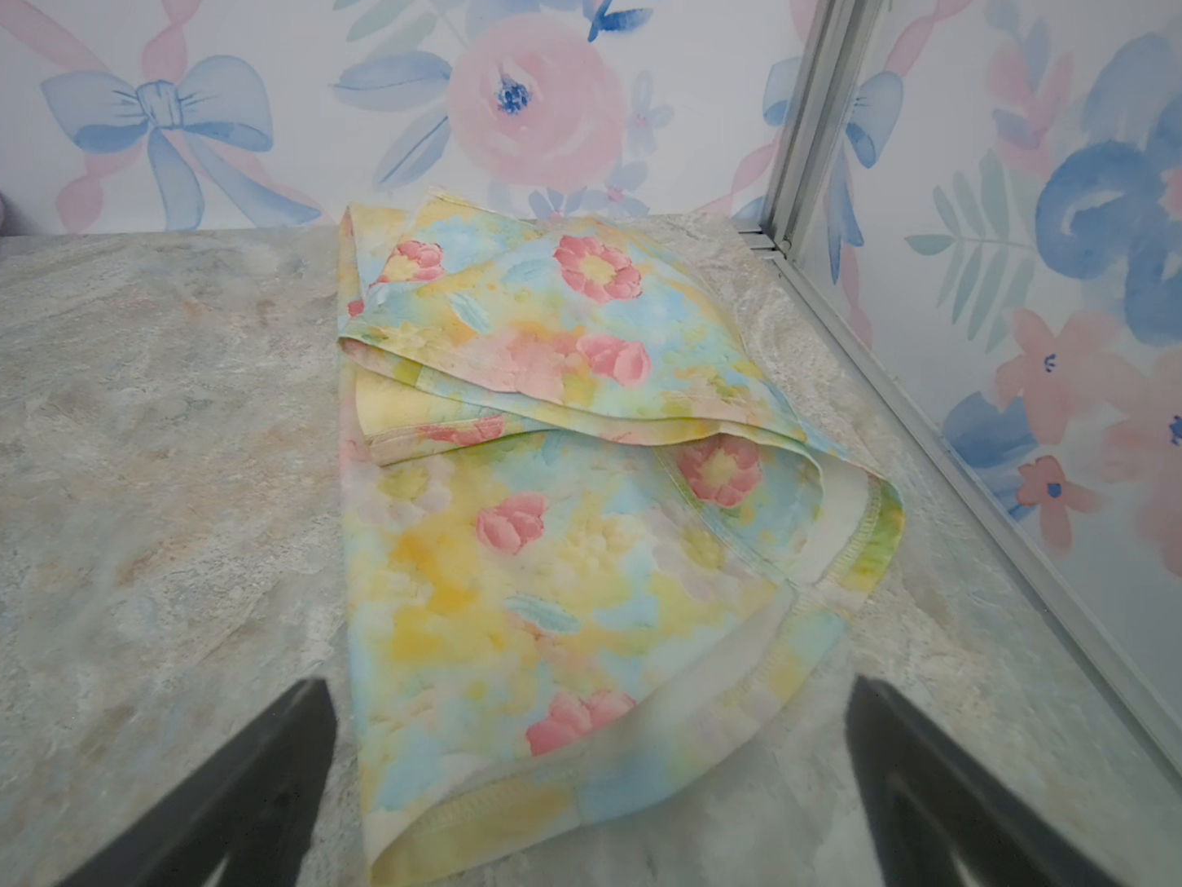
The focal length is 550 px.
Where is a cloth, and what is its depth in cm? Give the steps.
Pixel: (618, 545)
Edge pixels: (610, 226), (635, 809)
Span in the image = √((635 - 610)² + (809 - 226)²) = 584 px
Actual span ≈ 25.6 cm
Distance from the camera = focal length · actual span / span in the image = 550 · 25.6 / 584 = 24.1 cm
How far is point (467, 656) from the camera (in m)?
0.192
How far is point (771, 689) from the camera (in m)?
0.212
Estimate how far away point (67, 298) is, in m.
0.354
